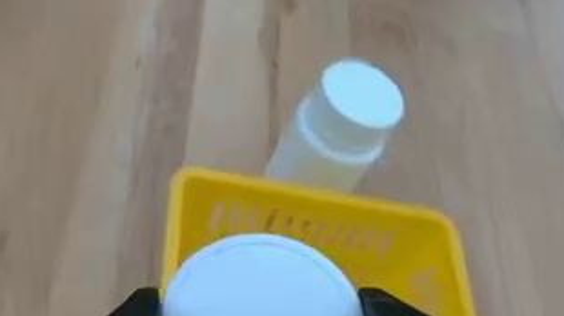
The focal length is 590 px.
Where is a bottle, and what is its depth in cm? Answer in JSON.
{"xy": [348, 115], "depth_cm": 22.8}
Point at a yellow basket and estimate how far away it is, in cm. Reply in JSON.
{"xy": [388, 242], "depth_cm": 23.4}
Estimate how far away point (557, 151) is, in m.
0.357
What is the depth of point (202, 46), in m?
0.332
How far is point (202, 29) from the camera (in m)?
0.339
